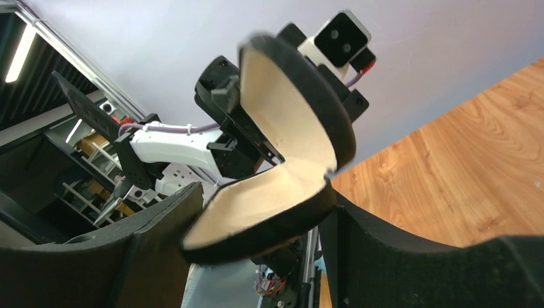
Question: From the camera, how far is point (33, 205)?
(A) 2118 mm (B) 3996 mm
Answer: B

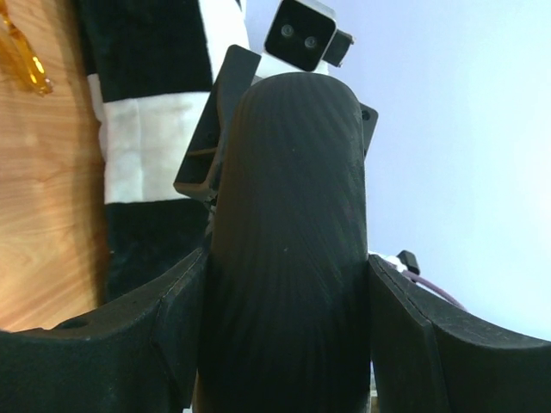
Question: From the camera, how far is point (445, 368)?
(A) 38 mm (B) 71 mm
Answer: B

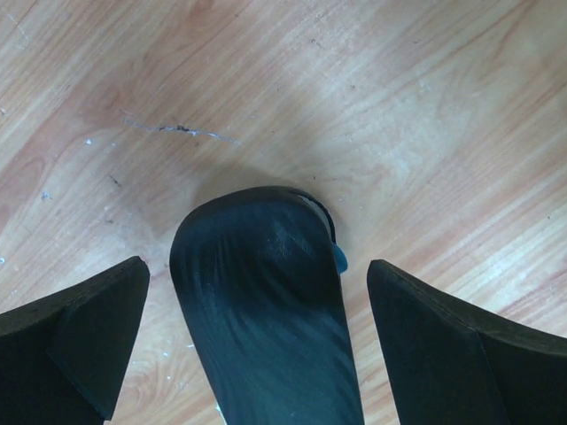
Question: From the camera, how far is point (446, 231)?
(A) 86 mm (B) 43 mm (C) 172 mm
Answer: C

